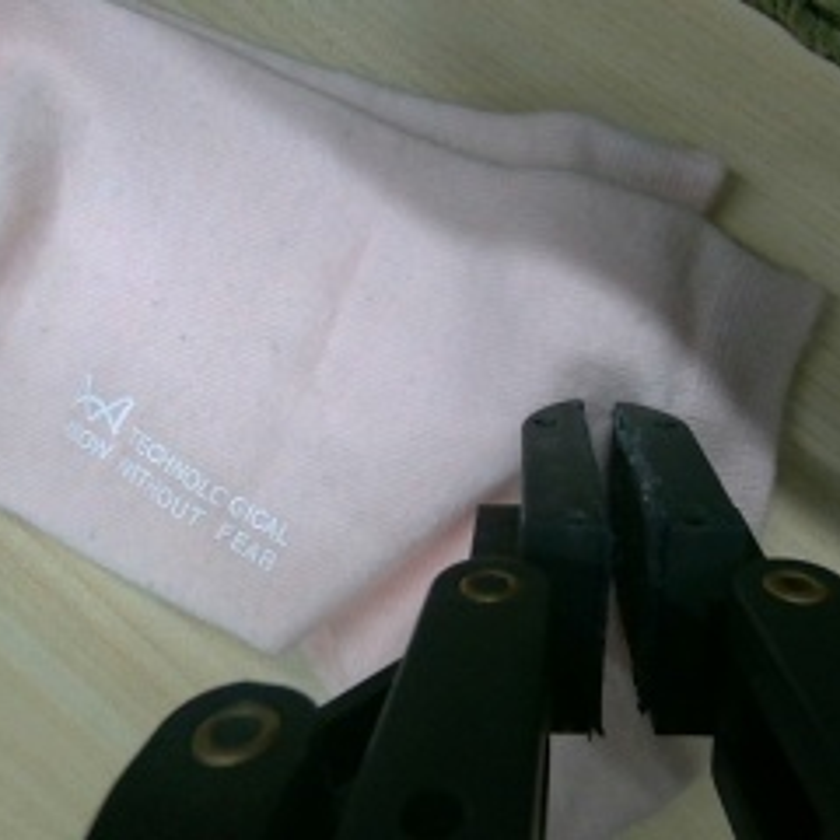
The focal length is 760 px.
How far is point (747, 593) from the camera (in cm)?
7.0
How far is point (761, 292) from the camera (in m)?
0.10
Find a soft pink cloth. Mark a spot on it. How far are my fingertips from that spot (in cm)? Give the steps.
Where the fingertips would meet: pixel (590, 463), depth ~ 11.2 cm
Soft pink cloth: pixel (208, 285), depth ~ 10.0 cm
Ahead = object depth - fingertip depth = 10.0 - 11.2 = -1.2 cm
Right of the fingertips ~ -5.1 cm
Down from the fingertips ~ -2.4 cm
Total distance = sqrt(ahead**2 + right**2 + down**2) = sqrt((-1.2)**2 + (-5.1)**2 + (-2.4)**2) = 5.8 cm
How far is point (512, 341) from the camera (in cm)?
9.6
